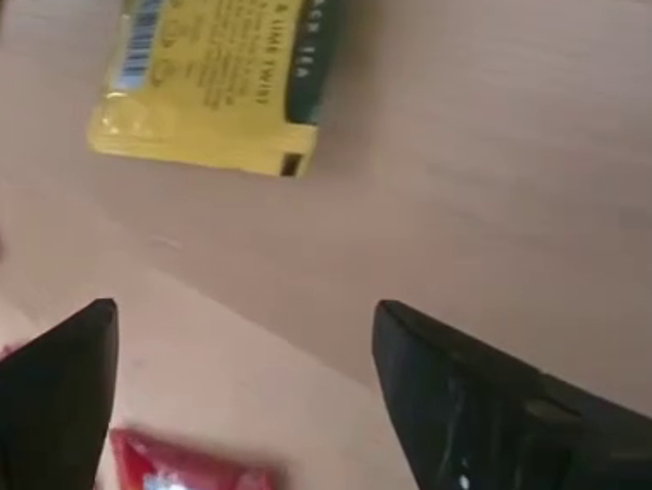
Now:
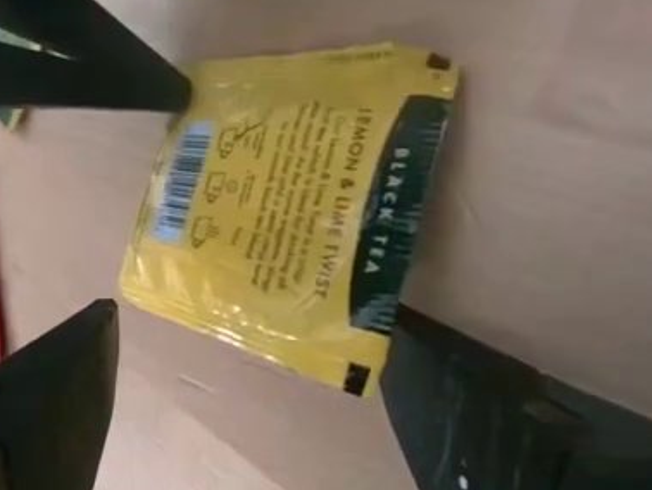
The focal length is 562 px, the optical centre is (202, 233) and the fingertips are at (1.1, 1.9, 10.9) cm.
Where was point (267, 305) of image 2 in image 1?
[216, 121]
